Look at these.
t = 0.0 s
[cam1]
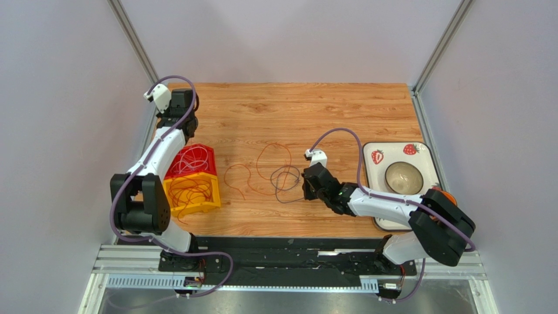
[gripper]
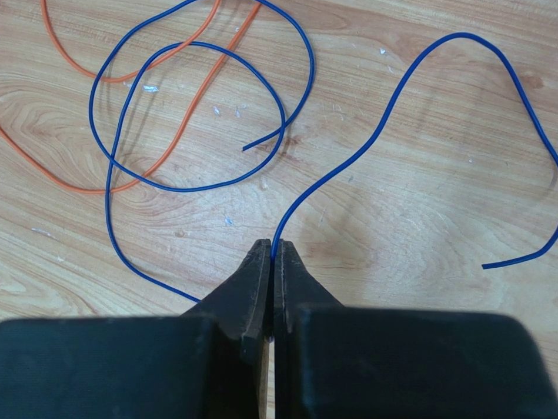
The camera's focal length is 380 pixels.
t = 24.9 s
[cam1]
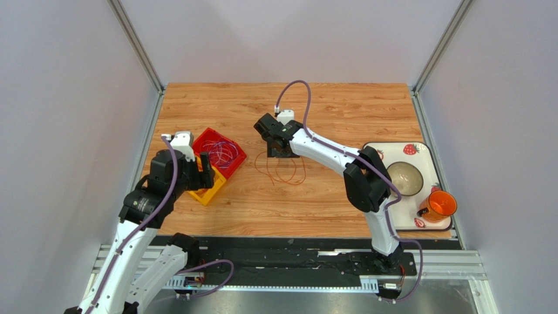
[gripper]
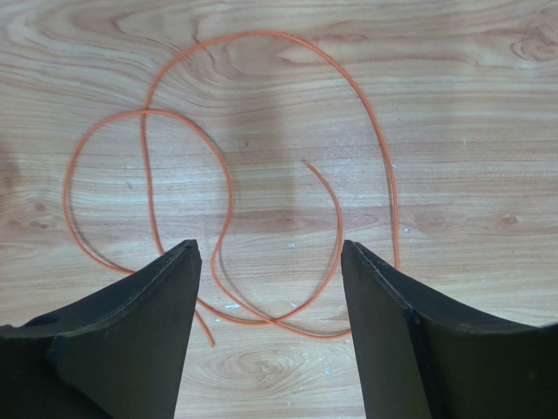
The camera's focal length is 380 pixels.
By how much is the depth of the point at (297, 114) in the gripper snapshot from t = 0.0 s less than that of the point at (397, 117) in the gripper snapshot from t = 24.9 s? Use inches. 1.2 inches
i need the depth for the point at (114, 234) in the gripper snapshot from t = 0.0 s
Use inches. 8.0 inches
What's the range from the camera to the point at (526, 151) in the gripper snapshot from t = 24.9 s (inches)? 8.7 inches
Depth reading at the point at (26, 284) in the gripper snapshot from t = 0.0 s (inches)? 8.5 inches
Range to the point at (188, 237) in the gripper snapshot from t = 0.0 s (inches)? 7.7 inches
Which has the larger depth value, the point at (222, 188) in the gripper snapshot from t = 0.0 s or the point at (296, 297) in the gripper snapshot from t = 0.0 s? The point at (222, 188) in the gripper snapshot from t = 0.0 s
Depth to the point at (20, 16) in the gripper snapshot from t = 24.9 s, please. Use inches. 7.3 inches
